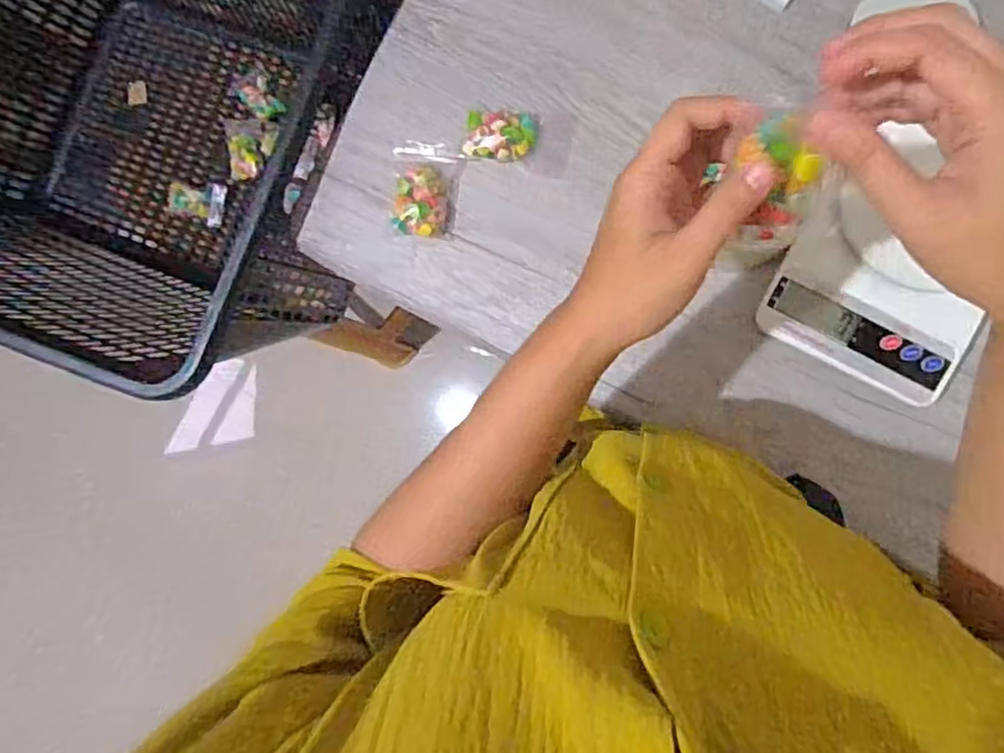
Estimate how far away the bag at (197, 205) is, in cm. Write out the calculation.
Opposite edges: (166, 205), (226, 205)
Physical span ≈ 7.5 cm
Apparent span = 226 − 166 = 60 px
Focal length ≈ 680 px
Depth = focal length × physical span / apparent span = 680 × 7.5 / 60 = 85.0 cm
